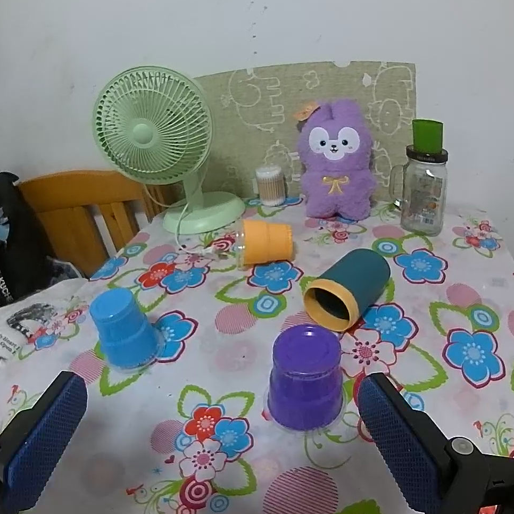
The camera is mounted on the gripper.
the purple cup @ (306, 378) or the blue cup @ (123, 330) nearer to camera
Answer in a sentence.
Comparing the purple cup @ (306, 378) and the blue cup @ (123, 330), the smaller distance from the camera belongs to the purple cup.
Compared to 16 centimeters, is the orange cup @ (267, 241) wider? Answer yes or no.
no
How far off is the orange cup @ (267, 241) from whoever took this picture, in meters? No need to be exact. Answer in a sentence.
From where the picture was taken, the orange cup @ (267, 241) is about 0.46 meters away.
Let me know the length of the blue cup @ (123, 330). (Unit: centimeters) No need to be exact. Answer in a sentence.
Measured end to end, the blue cup @ (123, 330) is approximately 10 centimeters.
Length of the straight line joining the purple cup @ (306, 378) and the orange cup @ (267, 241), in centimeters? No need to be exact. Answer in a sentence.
The vector from the purple cup @ (306, 378) to the orange cup @ (267, 241) has a length of 26 centimeters.
